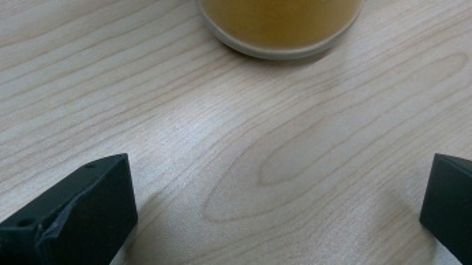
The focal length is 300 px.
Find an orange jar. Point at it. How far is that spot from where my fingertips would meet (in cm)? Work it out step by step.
Where the fingertips would meet: at (280, 181), depth: about 11.2 cm
Orange jar: at (278, 22), depth: about 14.6 cm
Forward = object depth - fingertip depth = 14.6 - 11.2 = 3.4 cm
Right of the fingertips: about 0.2 cm
Down from the fingertips: about -7.7 cm
Total distance = sqrt(forward^2 + right^2 + down^2) = sqrt(3.4^2 + 0.2^2 + (-7.7)^2) = 8.4 cm
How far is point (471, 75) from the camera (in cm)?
15.7
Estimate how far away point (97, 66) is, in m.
0.157
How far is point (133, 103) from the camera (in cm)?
14.7
